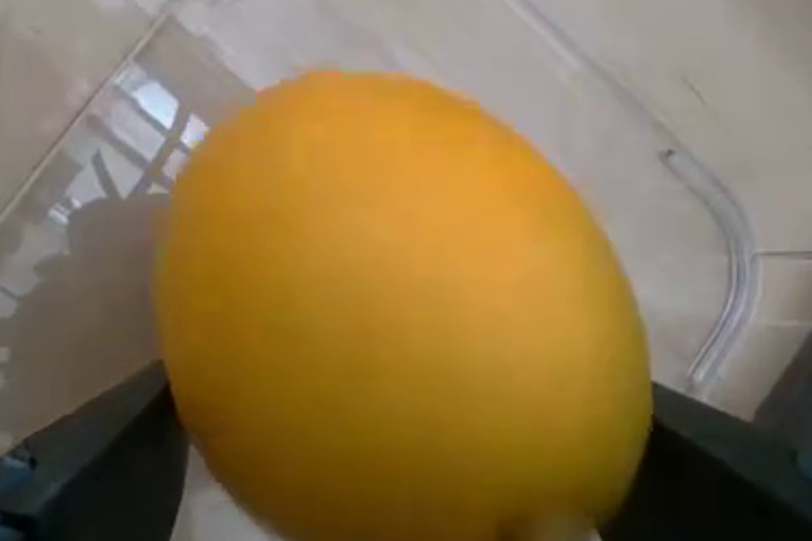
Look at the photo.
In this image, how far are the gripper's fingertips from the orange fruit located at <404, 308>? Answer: The fingertips are 4.3 centimetres from the orange fruit located at <404, 308>.
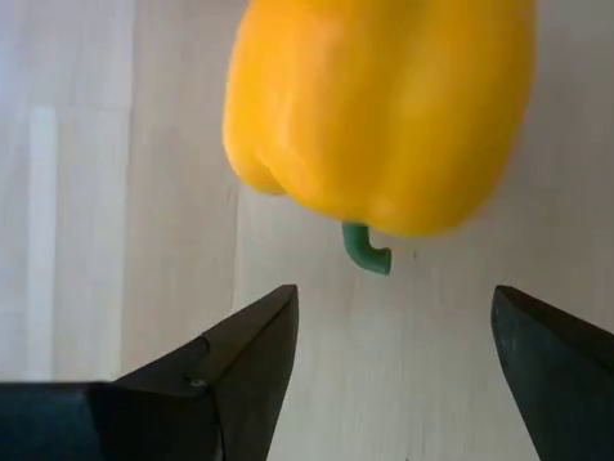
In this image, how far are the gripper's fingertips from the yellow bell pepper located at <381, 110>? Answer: The fingertips are 5.4 centimetres from the yellow bell pepper located at <381, 110>.
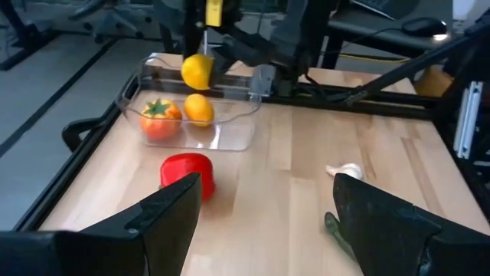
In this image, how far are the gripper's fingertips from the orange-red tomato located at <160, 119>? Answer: The fingertips are 37.1 centimetres from the orange-red tomato located at <160, 119>.
